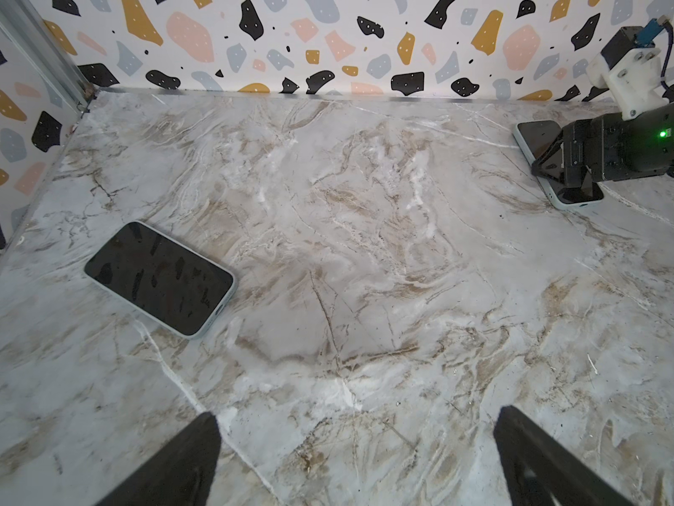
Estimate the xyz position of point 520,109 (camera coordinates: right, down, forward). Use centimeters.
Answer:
(30.6, -22.1, 46.0)

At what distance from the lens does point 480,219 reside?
0.35m

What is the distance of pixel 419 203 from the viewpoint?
368mm

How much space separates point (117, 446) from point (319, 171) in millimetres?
337

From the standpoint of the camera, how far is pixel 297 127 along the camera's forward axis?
1.430ft

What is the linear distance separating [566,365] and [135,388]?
1.371ft

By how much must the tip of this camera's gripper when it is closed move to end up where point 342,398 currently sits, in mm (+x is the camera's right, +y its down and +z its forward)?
(0, 71, 168)

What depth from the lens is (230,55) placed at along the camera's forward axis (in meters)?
0.46

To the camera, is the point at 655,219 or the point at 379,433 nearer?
the point at 379,433

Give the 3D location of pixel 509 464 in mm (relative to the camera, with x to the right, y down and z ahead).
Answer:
(53, 60, 80)

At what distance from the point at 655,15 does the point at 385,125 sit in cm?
41.7

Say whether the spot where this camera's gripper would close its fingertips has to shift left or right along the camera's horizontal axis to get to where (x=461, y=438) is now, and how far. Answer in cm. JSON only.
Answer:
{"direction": "right", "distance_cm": 10.7}

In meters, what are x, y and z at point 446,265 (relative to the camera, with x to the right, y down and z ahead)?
(0.129, 0.014, 0.324)

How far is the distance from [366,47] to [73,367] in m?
0.52

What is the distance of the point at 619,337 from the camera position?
0.918 feet

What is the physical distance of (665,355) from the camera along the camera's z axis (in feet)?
0.88

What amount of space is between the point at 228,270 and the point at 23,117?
0.38 metres

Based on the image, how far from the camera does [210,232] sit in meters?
0.35

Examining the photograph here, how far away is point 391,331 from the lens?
11.31 inches

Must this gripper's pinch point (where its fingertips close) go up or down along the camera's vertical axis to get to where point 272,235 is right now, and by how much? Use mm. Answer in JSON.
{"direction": "up", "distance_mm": 73}

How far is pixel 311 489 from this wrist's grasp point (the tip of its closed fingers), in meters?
0.19

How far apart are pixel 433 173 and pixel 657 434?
0.35 m

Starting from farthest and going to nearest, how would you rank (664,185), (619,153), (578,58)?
(578,58) > (664,185) > (619,153)

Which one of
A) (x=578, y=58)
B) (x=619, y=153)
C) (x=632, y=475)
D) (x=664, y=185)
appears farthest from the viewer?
(x=578, y=58)

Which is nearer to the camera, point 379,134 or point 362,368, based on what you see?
point 362,368

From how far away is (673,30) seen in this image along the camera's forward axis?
272mm
